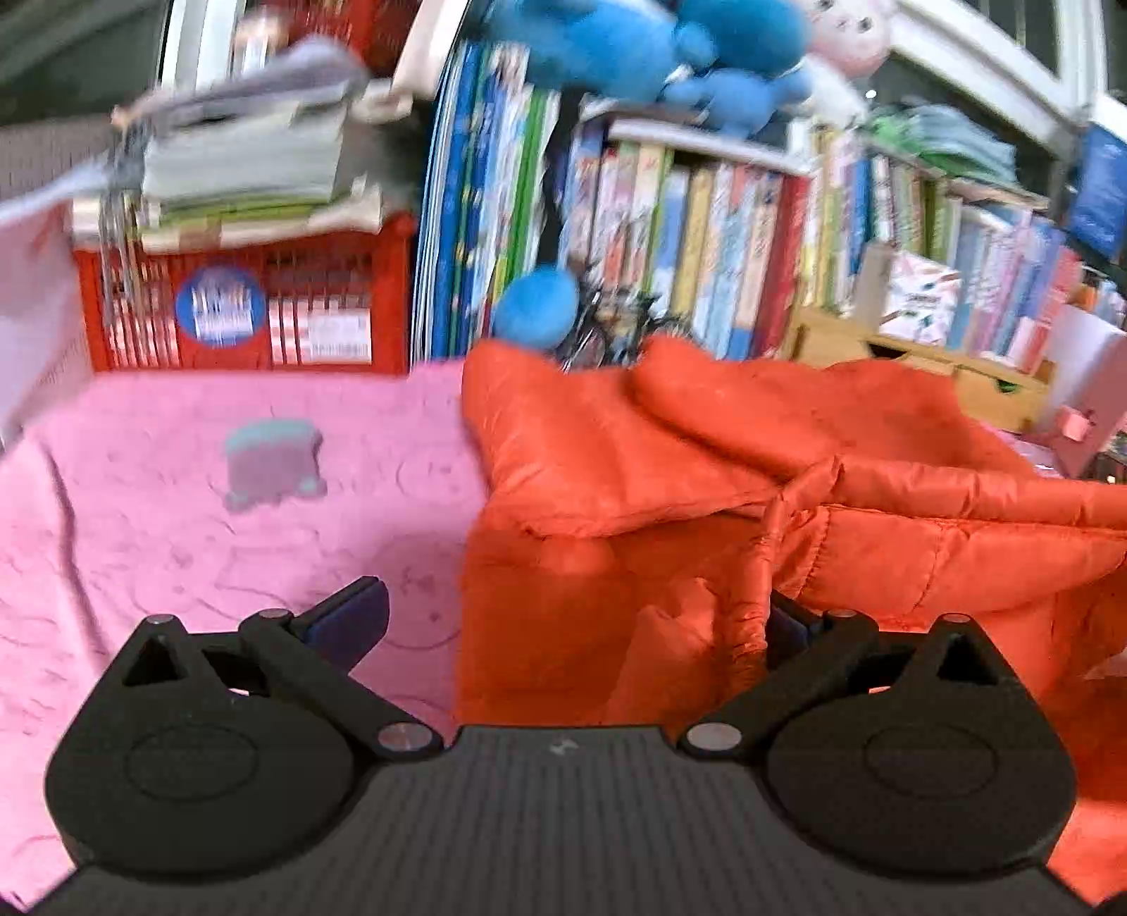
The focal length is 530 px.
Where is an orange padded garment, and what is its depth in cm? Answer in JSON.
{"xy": [651, 504], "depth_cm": 23.7}
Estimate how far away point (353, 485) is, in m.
0.291
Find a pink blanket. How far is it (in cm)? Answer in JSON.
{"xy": [119, 529], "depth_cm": 21.8}
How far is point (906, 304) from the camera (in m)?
0.453
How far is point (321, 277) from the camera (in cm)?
38.6
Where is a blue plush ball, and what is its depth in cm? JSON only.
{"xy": [537, 310], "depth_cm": 40.7}
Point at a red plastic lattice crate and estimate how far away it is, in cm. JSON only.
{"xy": [338, 275], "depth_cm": 38.6}
